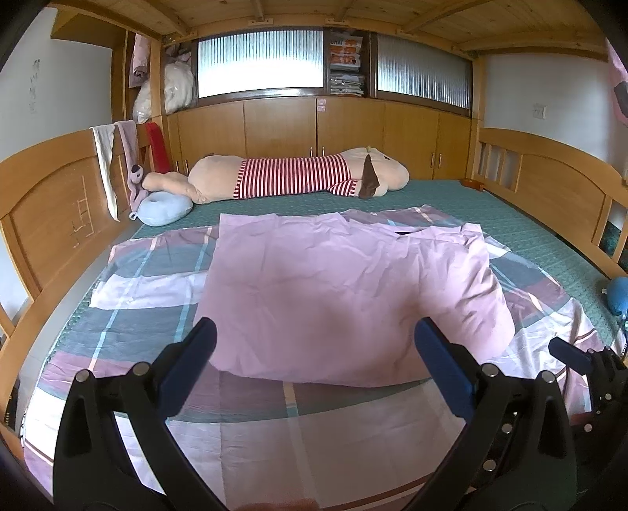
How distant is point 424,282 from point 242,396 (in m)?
0.325

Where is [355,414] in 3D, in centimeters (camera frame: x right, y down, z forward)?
(5.7, 22.5, 26.9)

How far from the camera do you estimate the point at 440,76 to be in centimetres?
105.2

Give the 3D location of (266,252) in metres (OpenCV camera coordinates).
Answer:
(-0.074, 0.004, 0.370)

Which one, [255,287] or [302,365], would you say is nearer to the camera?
[302,365]

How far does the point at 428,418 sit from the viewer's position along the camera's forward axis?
0.814 feet

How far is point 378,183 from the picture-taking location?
0.979 metres

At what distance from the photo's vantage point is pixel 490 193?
117.1 centimetres

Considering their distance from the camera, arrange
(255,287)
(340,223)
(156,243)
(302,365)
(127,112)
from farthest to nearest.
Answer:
(127,112)
(156,243)
(340,223)
(255,287)
(302,365)

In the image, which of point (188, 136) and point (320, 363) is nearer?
point (320, 363)

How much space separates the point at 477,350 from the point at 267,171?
3.251 ft

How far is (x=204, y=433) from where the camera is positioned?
232 millimetres

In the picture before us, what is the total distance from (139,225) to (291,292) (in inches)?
33.55

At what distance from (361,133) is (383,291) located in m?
1.102

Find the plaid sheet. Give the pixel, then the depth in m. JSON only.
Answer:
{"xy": [148, 314], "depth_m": 0.419}

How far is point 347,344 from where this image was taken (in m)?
0.285

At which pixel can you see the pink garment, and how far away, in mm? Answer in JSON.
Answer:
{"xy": [345, 290], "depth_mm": 327}

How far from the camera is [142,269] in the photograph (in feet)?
1.832

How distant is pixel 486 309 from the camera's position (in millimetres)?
300
